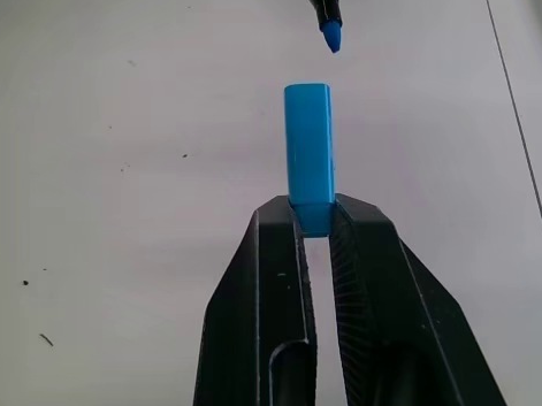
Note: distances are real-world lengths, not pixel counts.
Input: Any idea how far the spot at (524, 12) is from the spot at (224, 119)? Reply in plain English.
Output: Measured in 3D, the distance from the spot at (524, 12) to the spot at (224, 119) is 20.9 centimeters.
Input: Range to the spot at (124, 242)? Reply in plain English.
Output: The distance between the lens and the spot at (124, 242) is 17.1 centimeters.
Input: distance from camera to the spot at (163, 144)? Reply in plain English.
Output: From the viewpoint of this photo, the spot at (163, 144) is 18.7 centimeters away.
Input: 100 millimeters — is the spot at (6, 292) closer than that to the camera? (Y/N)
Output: N
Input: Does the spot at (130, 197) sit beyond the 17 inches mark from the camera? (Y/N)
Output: N
